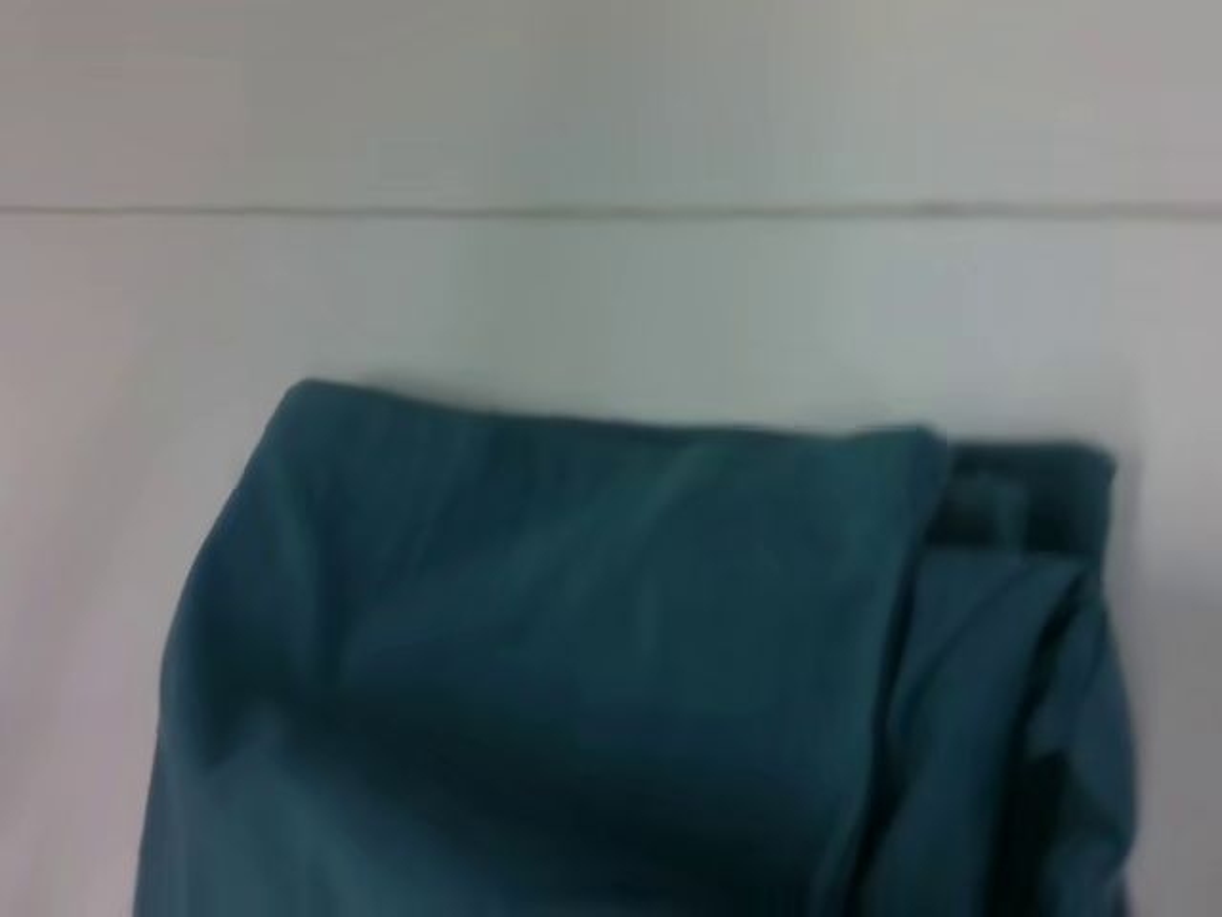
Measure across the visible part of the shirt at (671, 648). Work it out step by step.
Physical size ~ 28.4 cm
Opposite edges: (167, 648), (1116, 648)
Apparent size = 1116 - 167 = 949 px
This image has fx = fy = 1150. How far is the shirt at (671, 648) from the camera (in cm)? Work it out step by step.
Distance = focal length * physical size / apparent size = 1150 * 28.4 / 949 = 34.4 cm
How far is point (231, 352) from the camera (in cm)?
45.8
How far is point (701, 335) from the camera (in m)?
0.38
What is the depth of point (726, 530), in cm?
34.1
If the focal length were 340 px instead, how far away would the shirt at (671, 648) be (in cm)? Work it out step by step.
Distance = focal length * physical size / apparent size = 340 * 28.4 / 949 = 10.2 cm
